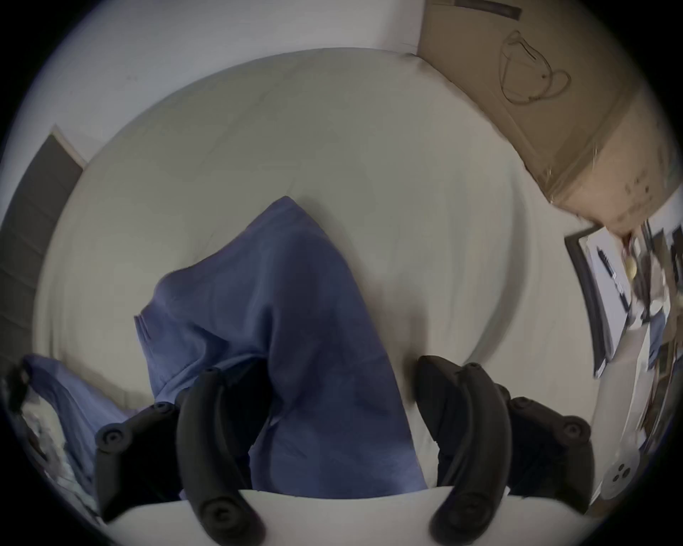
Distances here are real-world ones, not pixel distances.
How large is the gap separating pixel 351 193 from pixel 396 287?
2.53 inches

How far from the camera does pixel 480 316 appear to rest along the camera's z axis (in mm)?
98

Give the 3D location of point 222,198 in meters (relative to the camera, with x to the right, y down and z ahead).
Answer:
(-0.082, -0.052, 0.119)

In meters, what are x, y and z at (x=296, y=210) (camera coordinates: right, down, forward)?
(-0.027, -0.038, 0.116)

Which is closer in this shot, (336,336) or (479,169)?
(336,336)

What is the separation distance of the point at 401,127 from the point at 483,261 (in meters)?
0.138

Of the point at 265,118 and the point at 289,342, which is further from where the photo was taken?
the point at 265,118

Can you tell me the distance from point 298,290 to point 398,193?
0.286 ft

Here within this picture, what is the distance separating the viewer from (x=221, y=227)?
112 mm

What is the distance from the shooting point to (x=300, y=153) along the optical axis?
133 mm

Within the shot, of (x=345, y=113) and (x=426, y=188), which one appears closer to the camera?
(x=426, y=188)

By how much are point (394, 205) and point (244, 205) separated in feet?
0.315

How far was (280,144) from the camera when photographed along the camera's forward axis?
137mm

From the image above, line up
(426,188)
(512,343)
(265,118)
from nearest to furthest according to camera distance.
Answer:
1. (512,343)
2. (426,188)
3. (265,118)

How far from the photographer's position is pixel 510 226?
0.120 meters

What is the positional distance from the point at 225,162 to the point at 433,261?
170 millimetres

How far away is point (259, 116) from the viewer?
6.12 inches

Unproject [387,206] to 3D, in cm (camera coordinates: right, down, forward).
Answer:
(2.8, -4.1, 11.8)

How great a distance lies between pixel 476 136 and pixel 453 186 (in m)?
0.118

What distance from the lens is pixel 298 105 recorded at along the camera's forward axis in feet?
0.527

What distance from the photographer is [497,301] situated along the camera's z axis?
0.330 ft

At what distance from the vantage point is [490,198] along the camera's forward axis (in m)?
0.127

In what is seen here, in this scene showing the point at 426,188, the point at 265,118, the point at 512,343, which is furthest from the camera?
the point at 265,118
